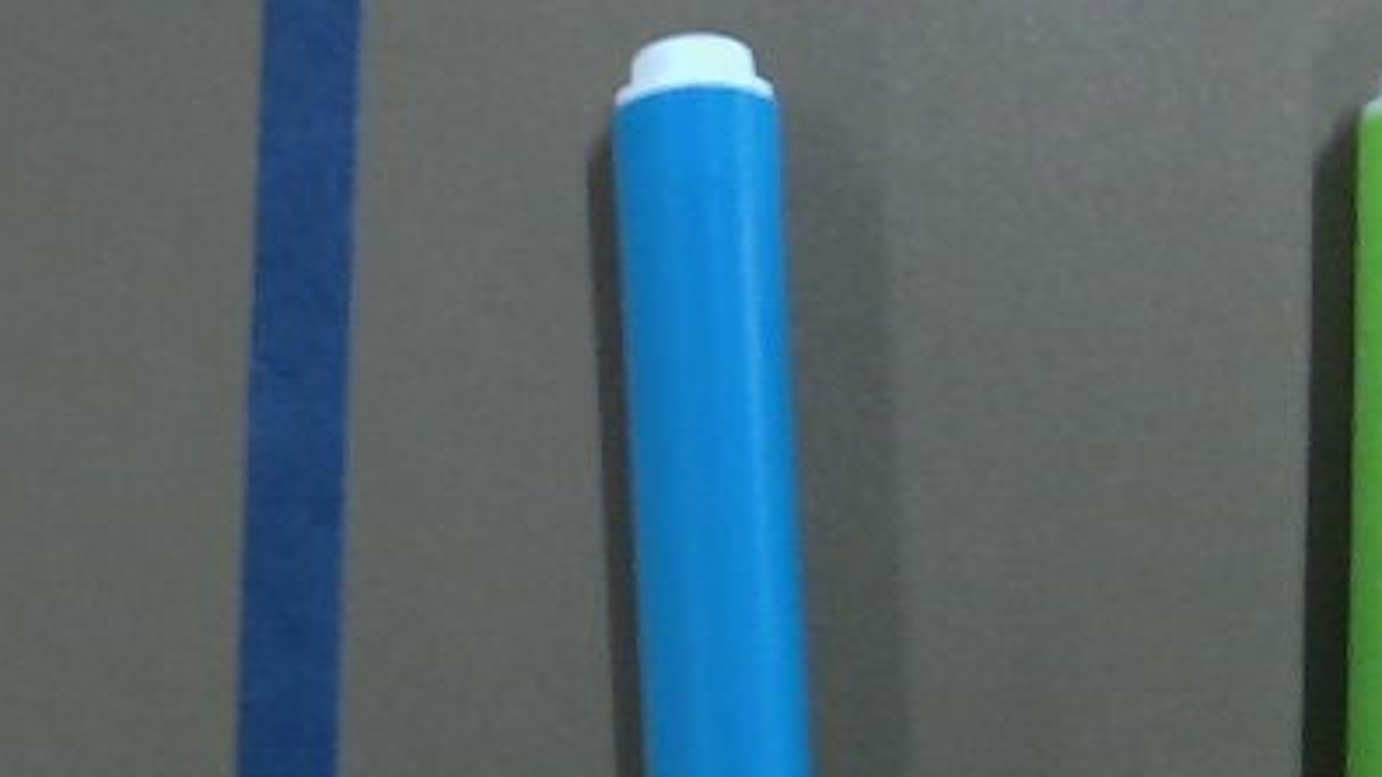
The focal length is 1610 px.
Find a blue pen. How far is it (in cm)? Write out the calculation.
Pixel: (697, 117)
Opposite edges: (642, 649), (799, 641)
Apparent size = sqrt((799 - 642)**2 + (649 - 641)**2) = 157 px
Physical size ~ 1.5 cm
Distance = focal length * physical size / apparent size = 1610 * 1.5 / 157 = 15.4 cm
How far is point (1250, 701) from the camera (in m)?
0.160
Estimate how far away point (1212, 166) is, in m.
0.163
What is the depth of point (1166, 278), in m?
0.163
